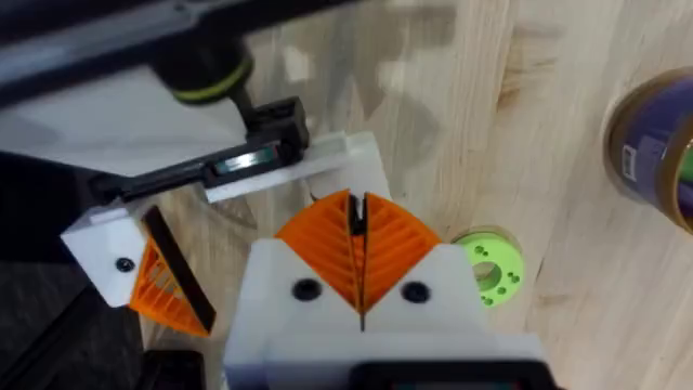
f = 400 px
What is the distance between the camera and the holder @ [349, 160]?
[A] 0.194 m [B] 0.092 m
Answer: [A]
What is the distance between the camera and the bucket @ [655, 141]?
[A] 0.325 m [B] 1.274 m [C] 0.808 m [D] 0.512 m
Answer: [A]
How far is the spot at pixel [519, 53] from me, looking through this camera?
[A] 0.837 m [B] 0.547 m [C] 0.357 m
Answer: [C]
